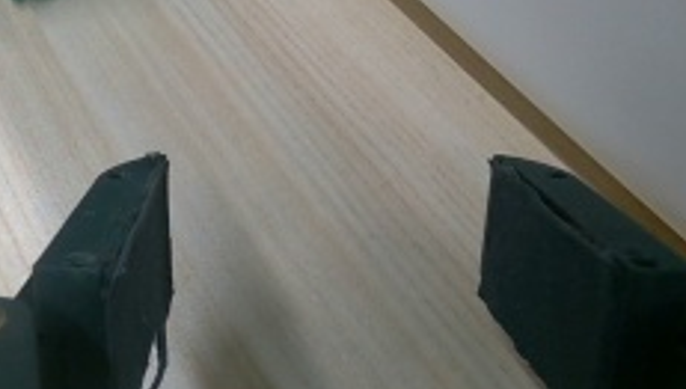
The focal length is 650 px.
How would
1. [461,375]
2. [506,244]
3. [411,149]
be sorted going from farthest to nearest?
[411,149], [461,375], [506,244]

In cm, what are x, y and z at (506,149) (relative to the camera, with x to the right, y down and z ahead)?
(3.4, -1.0, 13.9)

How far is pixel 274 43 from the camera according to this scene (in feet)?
0.495

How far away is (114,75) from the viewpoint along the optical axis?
0.146 m

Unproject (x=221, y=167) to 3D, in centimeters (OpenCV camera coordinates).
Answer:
(-2.6, -0.6, 13.6)

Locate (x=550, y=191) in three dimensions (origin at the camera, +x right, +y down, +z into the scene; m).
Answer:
(0.025, 0.000, 0.082)

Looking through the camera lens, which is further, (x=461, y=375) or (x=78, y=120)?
(x=78, y=120)

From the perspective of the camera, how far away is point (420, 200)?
0.134 meters

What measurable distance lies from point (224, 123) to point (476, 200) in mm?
56

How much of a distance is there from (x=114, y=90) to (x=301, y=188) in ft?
0.166

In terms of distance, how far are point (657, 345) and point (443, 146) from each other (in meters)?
0.075

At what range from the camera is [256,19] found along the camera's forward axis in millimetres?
154

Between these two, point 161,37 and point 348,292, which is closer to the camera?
point 348,292

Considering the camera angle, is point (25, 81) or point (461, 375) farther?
point (25, 81)

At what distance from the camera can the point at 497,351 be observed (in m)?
0.121

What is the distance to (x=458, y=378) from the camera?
0.119 m

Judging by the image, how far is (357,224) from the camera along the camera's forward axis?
5.16 inches

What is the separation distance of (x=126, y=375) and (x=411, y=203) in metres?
0.075

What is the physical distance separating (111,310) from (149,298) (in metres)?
0.016

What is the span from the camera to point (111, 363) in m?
0.066

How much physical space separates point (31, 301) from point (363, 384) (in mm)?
68

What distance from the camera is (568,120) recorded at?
0.131 meters

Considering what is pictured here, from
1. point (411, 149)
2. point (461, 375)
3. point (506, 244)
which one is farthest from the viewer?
point (411, 149)
